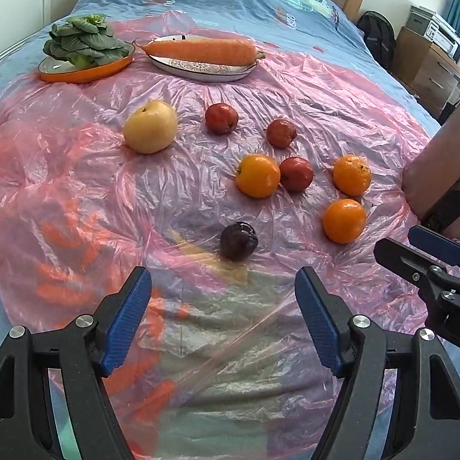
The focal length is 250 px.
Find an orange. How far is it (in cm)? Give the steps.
Position in the image: (259, 174)
Opposite edges: (237, 172), (279, 181)
Apparent span = √((279 − 237)² + (181 − 172)²) = 43 px
Real span ≈ 3.7 cm
Depth = focal length × real span ÷ apparent span = 250 × 3.7 ÷ 43 = 21.5 cm
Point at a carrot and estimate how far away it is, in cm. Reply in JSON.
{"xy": [234, 52], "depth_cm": 35.1}
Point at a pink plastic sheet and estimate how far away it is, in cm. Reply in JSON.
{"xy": [223, 372], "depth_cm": 12.5}
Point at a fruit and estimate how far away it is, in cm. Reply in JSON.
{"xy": [150, 129], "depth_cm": 20.4}
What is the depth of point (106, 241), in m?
0.156
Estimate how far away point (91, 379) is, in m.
0.048
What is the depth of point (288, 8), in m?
0.849
